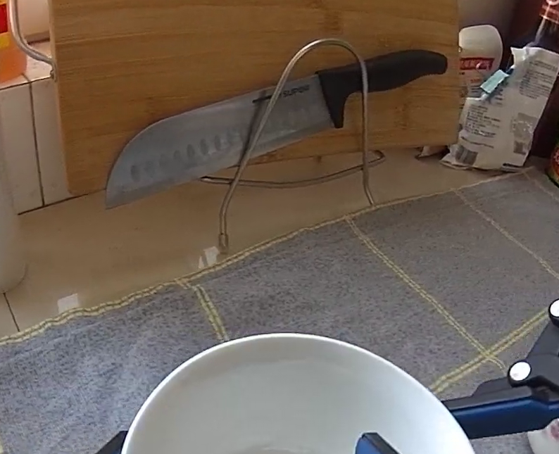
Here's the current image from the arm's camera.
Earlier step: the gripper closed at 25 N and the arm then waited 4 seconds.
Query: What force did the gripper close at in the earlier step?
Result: The gripper closed at 25 N.
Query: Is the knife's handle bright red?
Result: No, the knife's handle is black.
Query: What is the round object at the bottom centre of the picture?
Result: A white bowl
Query: What's the range from the camera to the grey checked cloth at (x=434, y=267)?
Result: 0.407 m
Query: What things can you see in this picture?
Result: Knife, wooden board, wire stand, cloth, white bowl, packet
Query: What's the distance from my viewpoint to the plain white bowl at (x=258, y=443)?
Result: 0.162 m
Query: Can you tell if the bamboo cutting board at (x=250, y=5) is more than 0.24 m away from the camera? Return a boolean.
Result: true
Query: The point at (x=360, y=48) or the point at (x=105, y=186), farther from camera?
Result: the point at (x=360, y=48)
